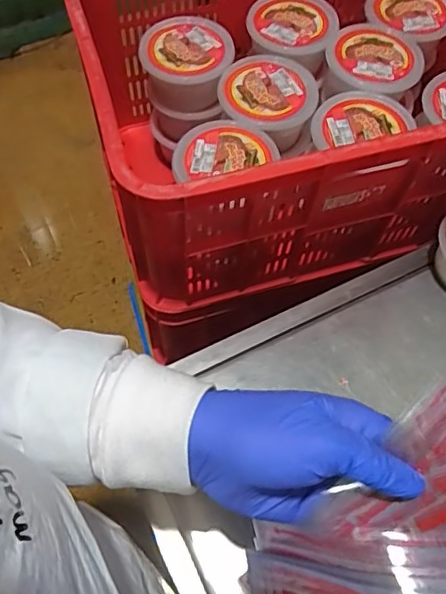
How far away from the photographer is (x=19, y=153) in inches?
72.53

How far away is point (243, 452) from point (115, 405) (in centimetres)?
7.6

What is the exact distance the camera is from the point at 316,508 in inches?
11.96

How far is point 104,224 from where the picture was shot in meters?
1.706

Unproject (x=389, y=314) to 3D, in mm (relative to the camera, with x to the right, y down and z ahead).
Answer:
(206, 21, 690)

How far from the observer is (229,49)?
2.270ft

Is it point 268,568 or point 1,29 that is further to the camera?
point 1,29

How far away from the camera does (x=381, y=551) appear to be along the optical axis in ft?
0.945

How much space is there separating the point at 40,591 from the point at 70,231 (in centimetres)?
163.0

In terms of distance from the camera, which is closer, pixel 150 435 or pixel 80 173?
pixel 150 435

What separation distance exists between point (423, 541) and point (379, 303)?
43.9cm

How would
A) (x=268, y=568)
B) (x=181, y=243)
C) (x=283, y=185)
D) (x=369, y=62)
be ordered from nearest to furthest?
(x=268, y=568) → (x=283, y=185) → (x=181, y=243) → (x=369, y=62)

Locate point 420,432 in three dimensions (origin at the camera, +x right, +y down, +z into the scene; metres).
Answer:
(0.102, 0.070, 0.289)

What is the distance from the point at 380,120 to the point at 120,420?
50.9cm

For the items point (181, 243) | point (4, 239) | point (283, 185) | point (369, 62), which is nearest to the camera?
point (283, 185)

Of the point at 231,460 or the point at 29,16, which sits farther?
the point at 29,16

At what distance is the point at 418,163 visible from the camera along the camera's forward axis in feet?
2.034

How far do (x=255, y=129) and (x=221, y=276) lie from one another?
19.6cm

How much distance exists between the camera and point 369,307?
27.37 inches

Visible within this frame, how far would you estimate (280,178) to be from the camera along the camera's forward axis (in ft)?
1.735

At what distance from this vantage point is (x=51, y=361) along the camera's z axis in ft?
1.058

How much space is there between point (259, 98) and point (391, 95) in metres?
0.162

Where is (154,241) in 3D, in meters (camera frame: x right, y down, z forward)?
(-0.081, -0.066, 0.646)
